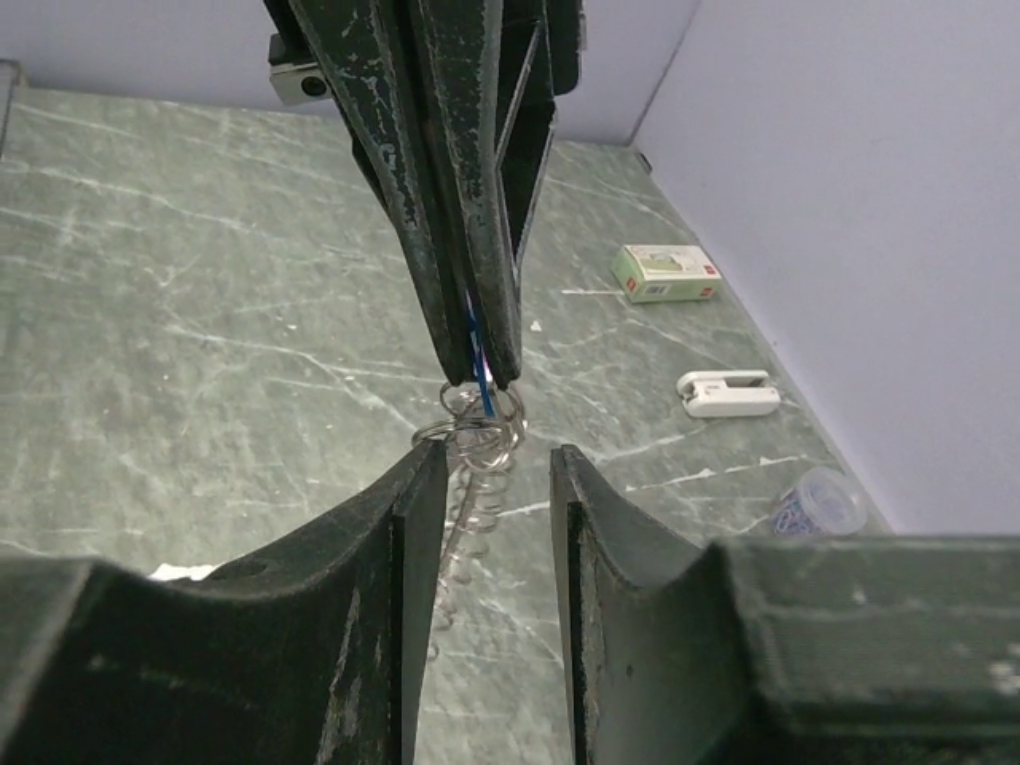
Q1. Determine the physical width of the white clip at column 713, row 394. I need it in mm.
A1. Looks like 43 millimeters.

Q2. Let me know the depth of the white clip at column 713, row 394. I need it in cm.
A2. Around 58.6 centimeters.

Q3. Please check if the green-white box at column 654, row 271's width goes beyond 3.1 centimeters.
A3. yes

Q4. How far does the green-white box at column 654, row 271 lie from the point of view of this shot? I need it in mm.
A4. About 662 millimeters.

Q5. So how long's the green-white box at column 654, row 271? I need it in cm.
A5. Probably 11.9 centimeters.

